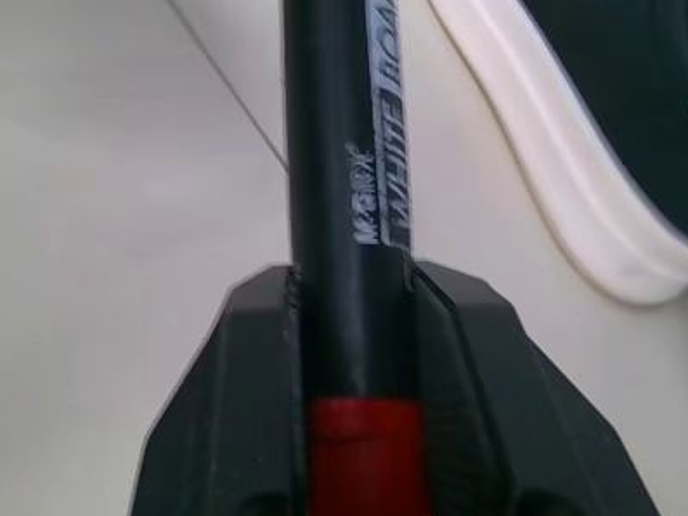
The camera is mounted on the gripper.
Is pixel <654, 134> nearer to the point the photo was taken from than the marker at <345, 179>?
no
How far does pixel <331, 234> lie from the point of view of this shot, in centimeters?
approximately 9.0 cm
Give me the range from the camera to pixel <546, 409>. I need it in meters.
approximately 0.066 m
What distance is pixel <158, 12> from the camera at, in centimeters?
approximately 23.8 cm
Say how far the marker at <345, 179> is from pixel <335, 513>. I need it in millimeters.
approximately 42 mm
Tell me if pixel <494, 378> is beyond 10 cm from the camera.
no
